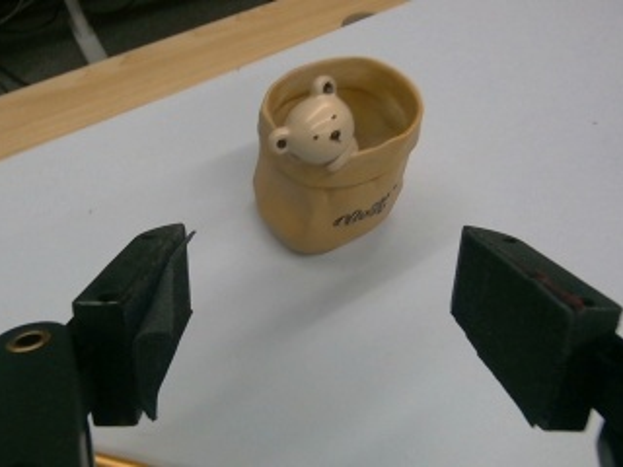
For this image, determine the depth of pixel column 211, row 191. 26.9 cm
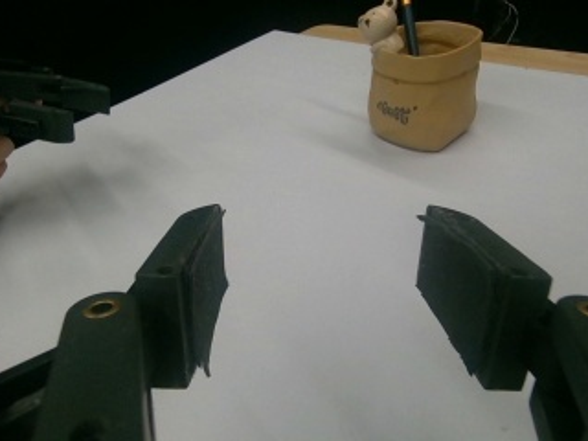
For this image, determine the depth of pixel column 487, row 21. 166.9 cm
